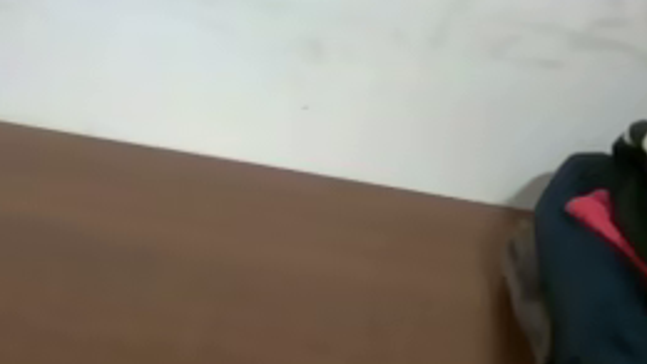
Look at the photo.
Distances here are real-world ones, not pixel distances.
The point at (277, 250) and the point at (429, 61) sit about seven inches from each other.
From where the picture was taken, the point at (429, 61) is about twenty-three inches away.
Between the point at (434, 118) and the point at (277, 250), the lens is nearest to the point at (277, 250).
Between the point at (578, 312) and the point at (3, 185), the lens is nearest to the point at (578, 312).
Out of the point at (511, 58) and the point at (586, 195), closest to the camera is the point at (586, 195).
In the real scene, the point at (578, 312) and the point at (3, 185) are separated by fifteen inches, point to point.
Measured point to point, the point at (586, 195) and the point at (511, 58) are five inches apart.
